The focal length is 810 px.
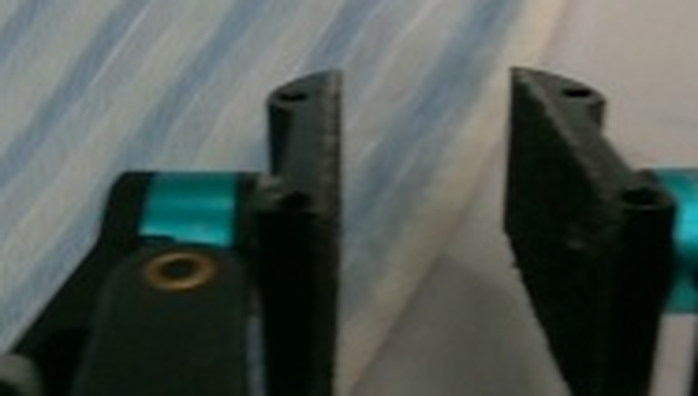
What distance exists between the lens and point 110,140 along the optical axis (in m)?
0.133

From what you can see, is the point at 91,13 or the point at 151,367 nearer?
the point at 151,367

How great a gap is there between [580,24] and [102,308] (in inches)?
3.68

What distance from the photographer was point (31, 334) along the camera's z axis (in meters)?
0.067

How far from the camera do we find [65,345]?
6.8 centimetres

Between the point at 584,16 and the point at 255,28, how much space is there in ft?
0.180

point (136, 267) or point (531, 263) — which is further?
point (531, 263)

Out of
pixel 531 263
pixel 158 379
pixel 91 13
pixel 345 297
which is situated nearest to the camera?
pixel 158 379

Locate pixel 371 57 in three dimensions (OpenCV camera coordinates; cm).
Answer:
(0.4, -2.3, 13.2)

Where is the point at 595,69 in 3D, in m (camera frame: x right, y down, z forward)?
(0.039, -0.020, 0.126)

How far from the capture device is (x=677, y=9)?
5.03 inches

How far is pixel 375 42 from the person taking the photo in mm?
133

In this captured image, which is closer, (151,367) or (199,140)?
(151,367)

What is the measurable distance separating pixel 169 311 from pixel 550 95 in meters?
0.047

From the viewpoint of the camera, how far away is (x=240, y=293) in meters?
0.066

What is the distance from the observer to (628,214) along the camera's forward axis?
69mm

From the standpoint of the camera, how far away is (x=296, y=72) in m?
0.133

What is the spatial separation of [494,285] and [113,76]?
2.86 inches

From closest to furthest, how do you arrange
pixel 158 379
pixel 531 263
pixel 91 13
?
pixel 158 379
pixel 531 263
pixel 91 13

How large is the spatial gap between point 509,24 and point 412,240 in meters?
0.040

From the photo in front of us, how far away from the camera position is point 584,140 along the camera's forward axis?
0.258ft

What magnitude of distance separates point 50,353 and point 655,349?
0.052m

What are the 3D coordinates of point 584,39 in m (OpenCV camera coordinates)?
(0.038, -0.026, 0.128)
